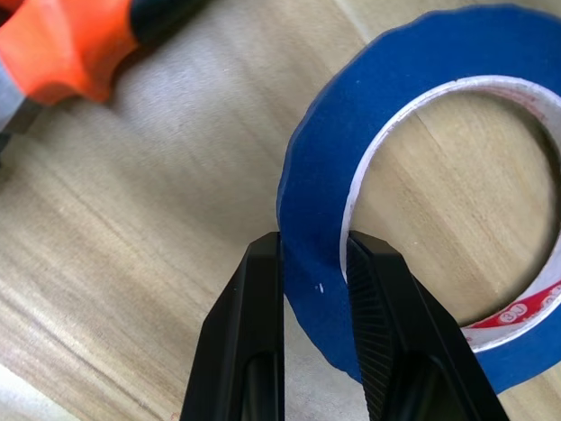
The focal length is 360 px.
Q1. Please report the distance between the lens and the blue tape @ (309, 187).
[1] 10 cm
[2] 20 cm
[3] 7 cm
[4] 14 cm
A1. [1] 10 cm

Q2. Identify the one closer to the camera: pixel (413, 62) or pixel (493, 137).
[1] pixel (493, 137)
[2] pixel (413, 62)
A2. [2] pixel (413, 62)

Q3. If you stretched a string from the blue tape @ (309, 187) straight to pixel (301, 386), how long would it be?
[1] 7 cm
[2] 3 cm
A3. [1] 7 cm

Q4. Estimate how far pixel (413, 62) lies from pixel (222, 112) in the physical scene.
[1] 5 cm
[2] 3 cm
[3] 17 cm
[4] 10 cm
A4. [1] 5 cm

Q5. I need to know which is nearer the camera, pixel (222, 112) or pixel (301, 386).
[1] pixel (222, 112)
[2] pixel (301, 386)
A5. [1] pixel (222, 112)

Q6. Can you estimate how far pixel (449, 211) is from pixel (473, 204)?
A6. 1 cm

